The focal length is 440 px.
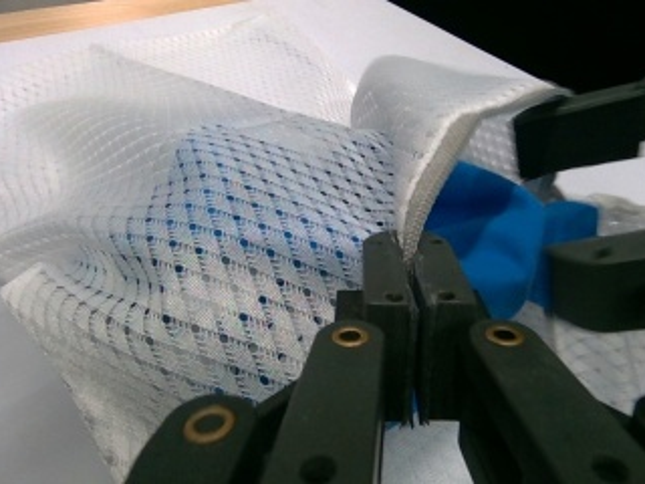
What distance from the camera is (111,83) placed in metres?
0.300

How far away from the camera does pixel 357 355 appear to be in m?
0.066

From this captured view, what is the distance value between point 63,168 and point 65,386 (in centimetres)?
12.5

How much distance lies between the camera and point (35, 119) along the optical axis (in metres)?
0.265

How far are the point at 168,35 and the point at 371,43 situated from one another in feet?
0.551

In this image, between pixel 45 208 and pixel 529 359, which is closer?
pixel 529 359

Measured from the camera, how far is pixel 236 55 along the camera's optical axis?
342 mm

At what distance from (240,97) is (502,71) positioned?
0.770ft

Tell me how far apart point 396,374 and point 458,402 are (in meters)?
0.012

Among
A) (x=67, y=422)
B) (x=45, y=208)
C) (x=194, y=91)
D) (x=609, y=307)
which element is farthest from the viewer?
(x=194, y=91)

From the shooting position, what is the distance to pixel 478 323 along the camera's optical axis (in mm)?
71

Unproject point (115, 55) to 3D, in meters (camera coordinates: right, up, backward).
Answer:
(-0.146, 0.133, -0.322)

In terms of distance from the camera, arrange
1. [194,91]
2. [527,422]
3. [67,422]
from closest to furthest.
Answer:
[527,422], [67,422], [194,91]

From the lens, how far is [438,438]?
16.1 cm

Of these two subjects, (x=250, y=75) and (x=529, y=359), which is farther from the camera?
(x=250, y=75)

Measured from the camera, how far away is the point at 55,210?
20.9 cm

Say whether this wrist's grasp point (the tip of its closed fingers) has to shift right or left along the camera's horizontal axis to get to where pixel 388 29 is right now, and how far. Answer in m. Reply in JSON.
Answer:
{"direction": "right", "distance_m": 0.044}

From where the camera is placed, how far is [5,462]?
0.487 feet

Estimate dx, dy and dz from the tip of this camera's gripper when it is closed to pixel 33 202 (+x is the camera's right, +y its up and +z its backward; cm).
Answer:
(-15.8, 2.7, -11.0)

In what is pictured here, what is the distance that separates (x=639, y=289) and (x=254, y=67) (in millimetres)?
314

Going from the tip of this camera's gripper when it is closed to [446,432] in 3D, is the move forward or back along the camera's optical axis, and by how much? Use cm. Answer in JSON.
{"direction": "forward", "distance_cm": 5.0}

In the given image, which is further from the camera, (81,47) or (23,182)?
(81,47)

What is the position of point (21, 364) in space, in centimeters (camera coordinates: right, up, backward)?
(-11.0, -4.5, -16.9)

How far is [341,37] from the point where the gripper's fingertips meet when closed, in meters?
0.331

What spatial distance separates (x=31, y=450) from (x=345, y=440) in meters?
0.148

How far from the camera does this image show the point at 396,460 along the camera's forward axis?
0.156m

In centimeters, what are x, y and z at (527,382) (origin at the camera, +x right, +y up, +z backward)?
(2.8, -1.9, -5.7)
